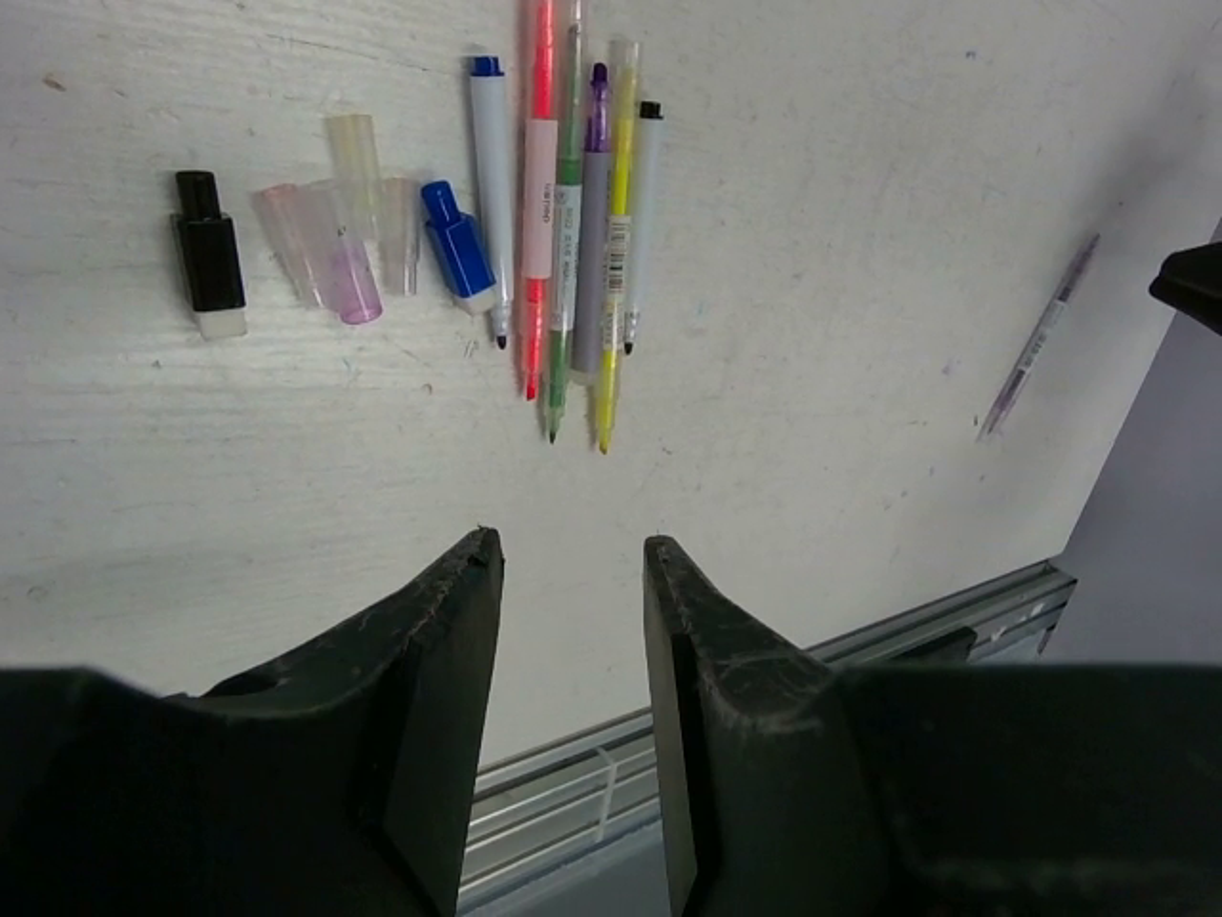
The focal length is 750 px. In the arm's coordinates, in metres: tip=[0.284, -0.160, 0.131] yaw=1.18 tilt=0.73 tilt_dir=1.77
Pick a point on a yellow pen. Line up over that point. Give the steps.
Yellow pen: at (625, 52)
Going straight down, the gripper lands at: (354, 372)
Error right in the image: about 0.099 m
Error up in the image: about 0.087 m
Image right, in the arm's axes = (cos(yaw), sin(yaw)) = (cos(1.18), sin(1.18)) = (0.381, 0.925)
Image up, in the arm's axes = (-sin(yaw), cos(yaw)) = (-0.925, 0.381)
Move = error right * image right + error up * image up = 0.099 * (0.381, 0.925) + 0.087 * (-0.925, 0.381) = (-0.043, 0.125) m
Target = tip + move = (0.284, -0.160) + (-0.043, 0.125) = (0.241, -0.035) m
Length of the move = sqrt((-0.043)^2 + 0.125^2) = 0.132 m
Lined up to begin with (within 0.02 m)? 0.132 >= 0.02, so no
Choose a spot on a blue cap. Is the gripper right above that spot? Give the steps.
Blue cap: at (451, 230)
Going straight down, the gripper lands at: (354, 372)
Error right in the image: about 0.030 m
Error up in the image: about 0.042 m
Image right, in the arm's axes = (cos(yaw), sin(yaw)) = (cos(1.18), sin(1.18)) = (0.381, 0.925)
Image up, in the arm's axes = (-sin(yaw), cos(yaw)) = (-0.925, 0.381)
Move = error right * image right + error up * image up = 0.030 * (0.381, 0.925) + 0.042 * (-0.925, 0.381) = (-0.027, 0.044) m
Target = tip + move = (0.284, -0.160) + (-0.027, 0.044) = (0.257, -0.116) m
Length of the move = sqrt((-0.027)^2 + 0.044^2) = 0.052 m
Lined up (within 0.02 m)? 0.052 >= 0.02, so no
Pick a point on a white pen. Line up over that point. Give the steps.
White pen: at (489, 106)
Going straight down, the gripper lands at: (354, 372)
Error right in the image: about 0.047 m
Error up in the image: about 0.075 m
Image right, in the arm's axes = (cos(yaw), sin(yaw)) = (cos(1.18), sin(1.18)) = (0.381, 0.925)
Image up, in the arm's axes = (-sin(yaw), cos(yaw)) = (-0.925, 0.381)
Move = error right * image right + error up * image up = 0.047 * (0.381, 0.925) + 0.075 * (-0.925, 0.381) = (-0.051, 0.072) m
Target = tip + move = (0.284, -0.160) + (-0.051, 0.072) = (0.233, -0.088) m
Length of the move = sqrt((-0.051)^2 + 0.072^2) = 0.088 m
Lined up to begin with (within 0.02 m)? 0.088 >= 0.02, so no
